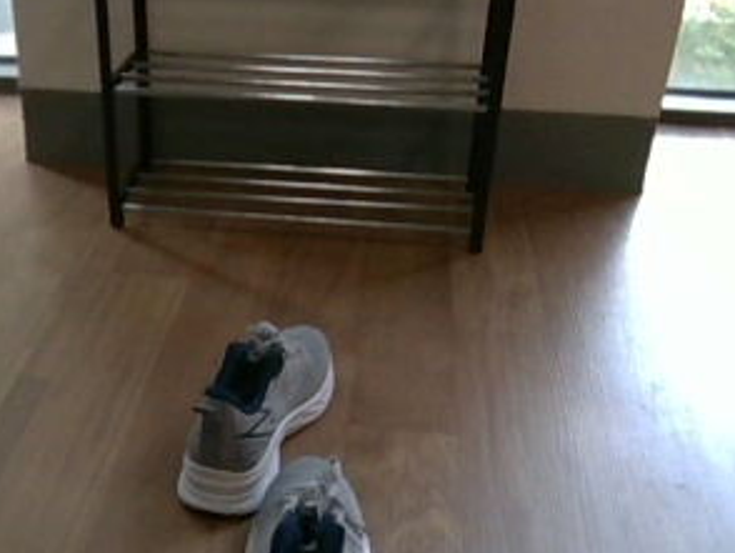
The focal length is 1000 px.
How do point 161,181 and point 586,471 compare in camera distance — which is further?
point 161,181

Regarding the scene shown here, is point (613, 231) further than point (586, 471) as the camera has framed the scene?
Yes

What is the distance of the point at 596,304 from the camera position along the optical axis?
1.28m

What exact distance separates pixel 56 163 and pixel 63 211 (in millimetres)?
212

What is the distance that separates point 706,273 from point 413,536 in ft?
2.29

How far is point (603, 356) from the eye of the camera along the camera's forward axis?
1.17m

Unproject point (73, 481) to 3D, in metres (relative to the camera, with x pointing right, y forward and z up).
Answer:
(-0.271, 0.885, -0.189)

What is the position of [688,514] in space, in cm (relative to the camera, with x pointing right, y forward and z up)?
(28.5, 92.0, -21.4)

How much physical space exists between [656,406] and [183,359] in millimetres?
505

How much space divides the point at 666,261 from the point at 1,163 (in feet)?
3.35

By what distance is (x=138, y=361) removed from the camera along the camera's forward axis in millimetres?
1075

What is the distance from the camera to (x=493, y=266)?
4.454ft

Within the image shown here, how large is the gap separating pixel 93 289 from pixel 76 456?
0.34m

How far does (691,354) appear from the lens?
1192 millimetres

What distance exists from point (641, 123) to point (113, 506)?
102.9 centimetres

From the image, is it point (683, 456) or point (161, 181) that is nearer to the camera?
point (683, 456)

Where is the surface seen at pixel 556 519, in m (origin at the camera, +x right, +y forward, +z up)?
(0.166, 0.897, -0.216)

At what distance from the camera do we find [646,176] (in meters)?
1.69

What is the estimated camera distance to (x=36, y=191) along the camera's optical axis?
1487 millimetres

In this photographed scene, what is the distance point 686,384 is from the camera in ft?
3.71

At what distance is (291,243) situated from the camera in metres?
1.38
